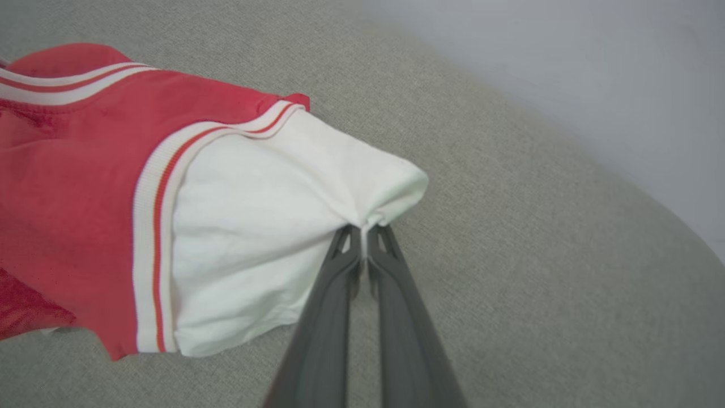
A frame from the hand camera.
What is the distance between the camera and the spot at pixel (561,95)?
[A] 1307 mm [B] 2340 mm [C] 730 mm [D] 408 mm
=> [D] 408 mm
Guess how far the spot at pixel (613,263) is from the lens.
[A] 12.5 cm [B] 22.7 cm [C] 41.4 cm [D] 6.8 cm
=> [B] 22.7 cm
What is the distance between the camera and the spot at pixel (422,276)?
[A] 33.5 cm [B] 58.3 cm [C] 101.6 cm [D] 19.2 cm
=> [D] 19.2 cm
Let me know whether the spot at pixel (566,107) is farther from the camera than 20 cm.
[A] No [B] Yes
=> [B] Yes
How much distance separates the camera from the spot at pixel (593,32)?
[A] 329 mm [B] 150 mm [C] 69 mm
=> [A] 329 mm
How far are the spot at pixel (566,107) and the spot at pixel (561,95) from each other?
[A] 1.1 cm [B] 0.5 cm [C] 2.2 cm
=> [C] 2.2 cm
